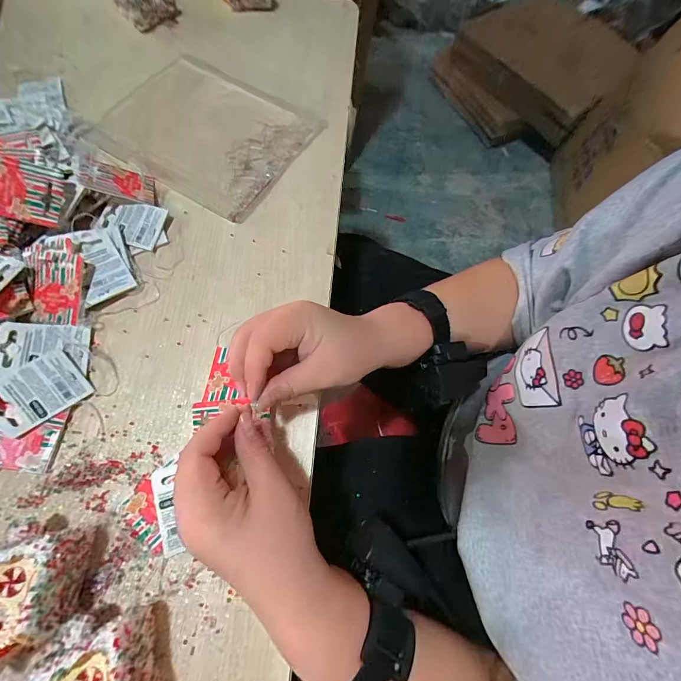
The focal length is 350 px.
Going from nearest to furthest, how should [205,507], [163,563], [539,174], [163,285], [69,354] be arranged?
[205,507] → [163,563] → [69,354] → [163,285] → [539,174]

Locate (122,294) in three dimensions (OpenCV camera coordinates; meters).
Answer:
(-0.195, -0.041, 0.316)

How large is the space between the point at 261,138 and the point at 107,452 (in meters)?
0.342

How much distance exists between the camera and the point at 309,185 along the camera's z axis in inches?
14.61

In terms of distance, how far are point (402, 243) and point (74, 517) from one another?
3.652 feet

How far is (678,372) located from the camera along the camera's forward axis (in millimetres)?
183

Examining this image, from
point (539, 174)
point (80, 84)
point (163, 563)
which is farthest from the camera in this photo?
point (539, 174)

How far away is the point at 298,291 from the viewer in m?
0.335

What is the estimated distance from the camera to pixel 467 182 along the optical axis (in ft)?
4.156

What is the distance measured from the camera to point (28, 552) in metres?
0.207

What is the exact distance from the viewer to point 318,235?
348 mm

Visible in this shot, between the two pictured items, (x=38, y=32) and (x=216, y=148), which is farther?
(x=38, y=32)

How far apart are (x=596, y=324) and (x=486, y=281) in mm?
129

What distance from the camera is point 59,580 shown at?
0.706 feet

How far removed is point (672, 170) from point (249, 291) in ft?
1.025

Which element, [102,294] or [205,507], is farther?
[102,294]

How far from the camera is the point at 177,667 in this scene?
0.227 m

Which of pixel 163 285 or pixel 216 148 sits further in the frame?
pixel 216 148

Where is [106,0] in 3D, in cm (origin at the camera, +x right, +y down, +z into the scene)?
(-28.7, -41.8, 43.3)

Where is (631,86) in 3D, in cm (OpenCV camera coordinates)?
(74.7, -65.2, 90.5)

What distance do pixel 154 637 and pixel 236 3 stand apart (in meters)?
0.675

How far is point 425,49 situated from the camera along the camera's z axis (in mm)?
1364

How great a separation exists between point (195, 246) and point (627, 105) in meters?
1.203
